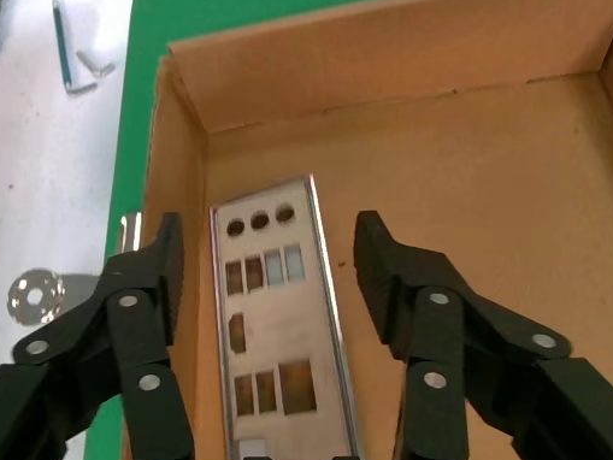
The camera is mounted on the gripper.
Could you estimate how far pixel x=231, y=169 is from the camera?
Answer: approximately 23.5cm
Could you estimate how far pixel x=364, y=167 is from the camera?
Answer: approximately 22.5cm
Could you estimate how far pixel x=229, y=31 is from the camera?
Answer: approximately 20.1cm
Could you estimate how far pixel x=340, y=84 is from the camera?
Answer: approximately 22.4cm
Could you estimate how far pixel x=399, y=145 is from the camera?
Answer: approximately 22.7cm
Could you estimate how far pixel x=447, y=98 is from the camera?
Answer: approximately 23.2cm
